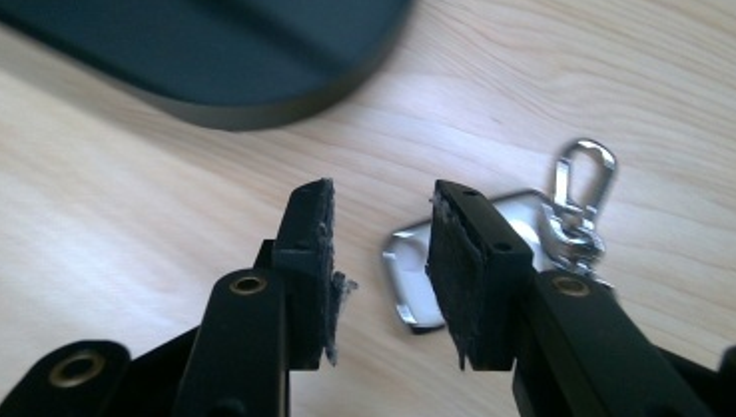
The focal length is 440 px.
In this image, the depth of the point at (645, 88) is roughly 7.5 inches.
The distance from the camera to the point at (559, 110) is 7.3 inches.
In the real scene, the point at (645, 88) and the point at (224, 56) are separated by 7.1 inches, point to point.
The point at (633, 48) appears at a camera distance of 7.6 inches.
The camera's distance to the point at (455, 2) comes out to 7.5 inches.
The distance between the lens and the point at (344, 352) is 6.7 inches.
